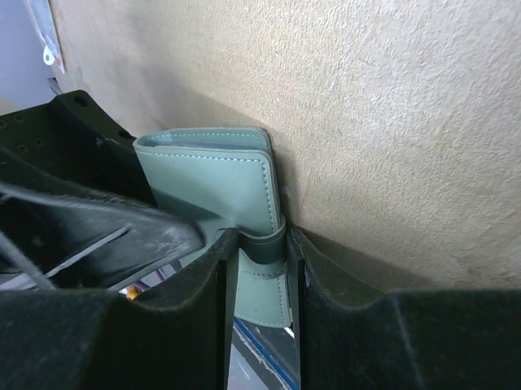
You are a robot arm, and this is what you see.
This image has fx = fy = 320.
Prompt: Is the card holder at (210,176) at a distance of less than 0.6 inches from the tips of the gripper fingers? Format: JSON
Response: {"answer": false}

